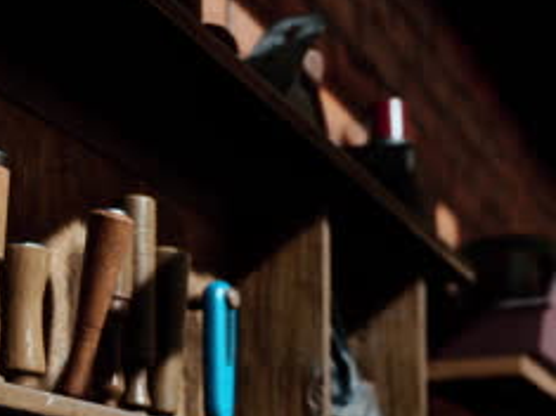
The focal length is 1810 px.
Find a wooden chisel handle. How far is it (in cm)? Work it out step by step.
Position in the image: (140, 301)
Edges: (138, 407), (143, 195)
Apparent size = sqrt((143 - 138)**2 + (407 - 195)**2) = 212 px
True size ~ 13.9 cm
Distance = focal length * true size / apparent size = 1810 * 13.9 / 212 = 118.7 cm
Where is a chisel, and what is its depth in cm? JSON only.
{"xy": [22, 372], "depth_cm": 107.5}
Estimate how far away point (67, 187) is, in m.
1.238
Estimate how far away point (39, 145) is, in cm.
120.9
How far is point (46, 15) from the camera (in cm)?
113.4
